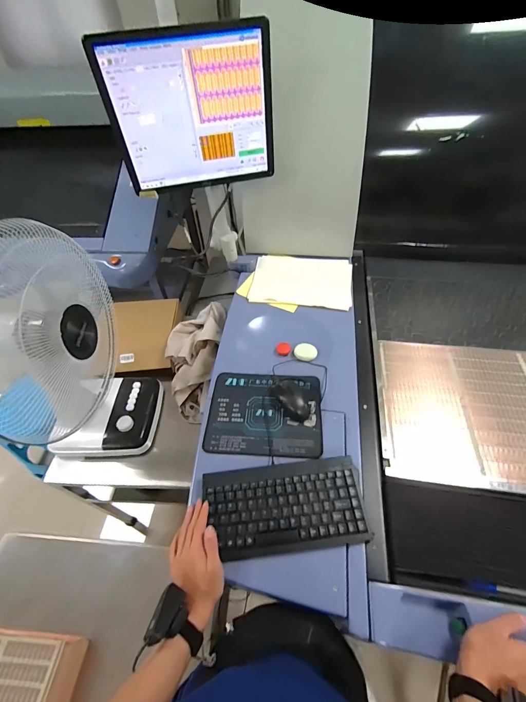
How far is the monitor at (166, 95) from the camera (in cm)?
76.3
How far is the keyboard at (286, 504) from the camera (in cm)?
58.9
